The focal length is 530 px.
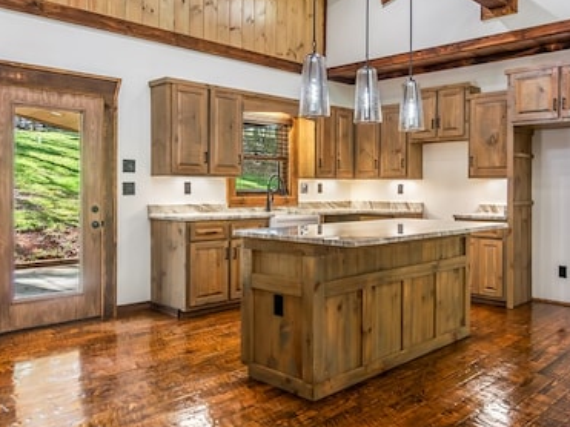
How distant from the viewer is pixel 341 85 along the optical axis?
7.01m

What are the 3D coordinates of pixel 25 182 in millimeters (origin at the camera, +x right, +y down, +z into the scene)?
(-2117, -264, 4474)

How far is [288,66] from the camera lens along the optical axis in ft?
20.8

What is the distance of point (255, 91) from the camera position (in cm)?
601

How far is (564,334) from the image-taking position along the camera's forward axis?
4.18 metres

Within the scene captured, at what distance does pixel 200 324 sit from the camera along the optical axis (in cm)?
466

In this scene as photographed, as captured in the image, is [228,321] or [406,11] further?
[406,11]

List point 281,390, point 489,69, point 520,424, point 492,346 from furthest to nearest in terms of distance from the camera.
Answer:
point 489,69 > point 492,346 > point 281,390 > point 520,424

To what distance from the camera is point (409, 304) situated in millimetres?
3535

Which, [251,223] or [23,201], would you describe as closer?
[23,201]

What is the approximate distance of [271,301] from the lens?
10.5 feet

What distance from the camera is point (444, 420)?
2.69 meters

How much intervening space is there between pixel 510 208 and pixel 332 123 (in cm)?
242

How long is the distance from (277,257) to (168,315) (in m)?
2.26

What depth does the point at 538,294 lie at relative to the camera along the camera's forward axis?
5433 mm

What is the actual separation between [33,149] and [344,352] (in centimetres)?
312

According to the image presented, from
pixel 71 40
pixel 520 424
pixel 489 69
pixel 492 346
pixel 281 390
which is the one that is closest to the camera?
pixel 520 424

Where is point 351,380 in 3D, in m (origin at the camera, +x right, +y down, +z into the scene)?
(0.40, 0.99, 3.16)

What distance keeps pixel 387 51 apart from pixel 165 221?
11.0 feet

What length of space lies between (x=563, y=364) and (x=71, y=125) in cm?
430

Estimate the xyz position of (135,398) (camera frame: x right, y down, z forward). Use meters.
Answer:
(-0.83, 1.03, 3.06)

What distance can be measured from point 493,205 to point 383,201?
5.08 feet

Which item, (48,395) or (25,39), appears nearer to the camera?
(48,395)
